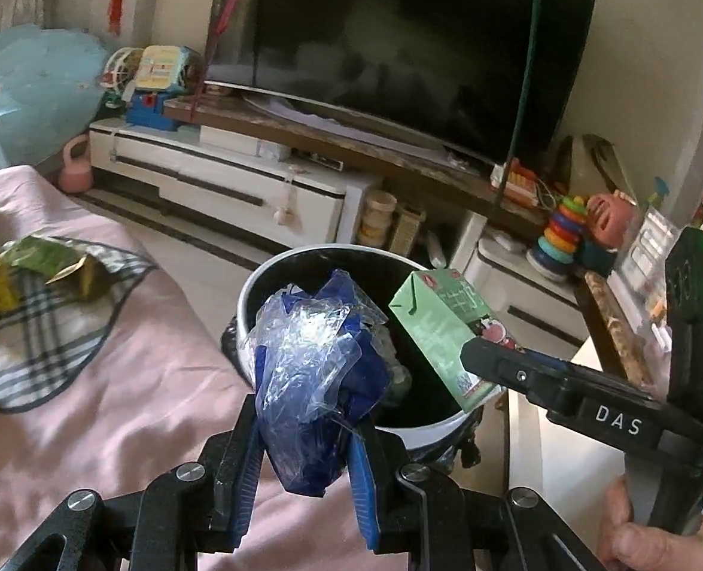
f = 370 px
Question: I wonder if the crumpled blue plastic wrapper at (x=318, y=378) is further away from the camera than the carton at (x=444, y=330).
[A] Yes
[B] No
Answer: B

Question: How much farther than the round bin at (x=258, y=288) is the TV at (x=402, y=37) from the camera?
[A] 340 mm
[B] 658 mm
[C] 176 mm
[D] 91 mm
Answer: B

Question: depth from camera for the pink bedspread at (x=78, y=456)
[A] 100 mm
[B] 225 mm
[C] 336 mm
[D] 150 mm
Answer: D

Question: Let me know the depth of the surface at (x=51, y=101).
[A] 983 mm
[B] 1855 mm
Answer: A

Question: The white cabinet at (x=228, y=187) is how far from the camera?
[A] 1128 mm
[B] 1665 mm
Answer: A

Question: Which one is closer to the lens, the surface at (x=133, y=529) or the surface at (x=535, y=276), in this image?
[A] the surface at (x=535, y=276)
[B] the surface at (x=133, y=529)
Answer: B

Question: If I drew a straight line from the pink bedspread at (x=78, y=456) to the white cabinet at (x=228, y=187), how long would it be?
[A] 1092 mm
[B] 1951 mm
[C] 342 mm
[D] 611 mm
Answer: A

